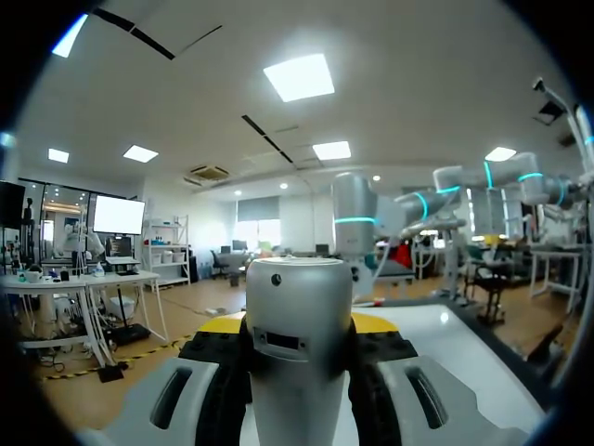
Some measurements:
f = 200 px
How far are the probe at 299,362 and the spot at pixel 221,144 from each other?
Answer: Just about 3.4 metres.
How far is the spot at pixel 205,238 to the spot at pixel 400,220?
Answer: The distance is about 5.8 metres.
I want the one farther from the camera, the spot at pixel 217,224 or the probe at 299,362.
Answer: The spot at pixel 217,224, by depth.
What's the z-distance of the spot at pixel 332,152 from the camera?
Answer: About 3.3 metres.
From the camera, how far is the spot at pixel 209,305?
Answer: Depth: 2.9 metres.
